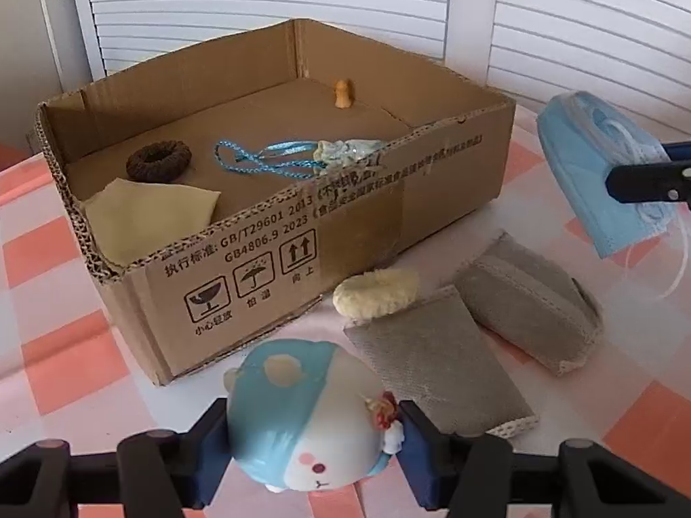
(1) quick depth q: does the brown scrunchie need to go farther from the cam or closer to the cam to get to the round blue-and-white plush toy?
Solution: closer
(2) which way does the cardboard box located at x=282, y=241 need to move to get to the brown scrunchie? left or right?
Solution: left
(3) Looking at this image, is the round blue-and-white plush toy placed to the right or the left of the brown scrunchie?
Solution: right
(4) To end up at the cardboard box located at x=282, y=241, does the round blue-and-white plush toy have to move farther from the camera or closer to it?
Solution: farther
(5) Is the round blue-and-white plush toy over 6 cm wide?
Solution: no
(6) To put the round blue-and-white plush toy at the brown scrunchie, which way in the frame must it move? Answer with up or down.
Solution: up
